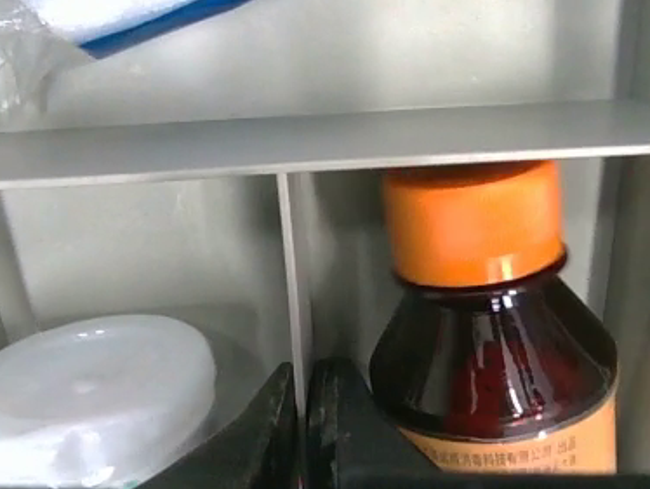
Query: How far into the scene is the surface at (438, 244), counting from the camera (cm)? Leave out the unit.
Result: 10.7
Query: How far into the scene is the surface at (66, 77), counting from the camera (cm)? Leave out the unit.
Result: 12.9
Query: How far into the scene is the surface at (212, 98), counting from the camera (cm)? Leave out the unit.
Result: 12.9
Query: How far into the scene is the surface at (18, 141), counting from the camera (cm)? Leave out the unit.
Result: 12.5
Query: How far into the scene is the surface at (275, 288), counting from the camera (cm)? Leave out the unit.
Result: 14.5
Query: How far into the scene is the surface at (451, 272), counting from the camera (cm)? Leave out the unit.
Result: 10.8
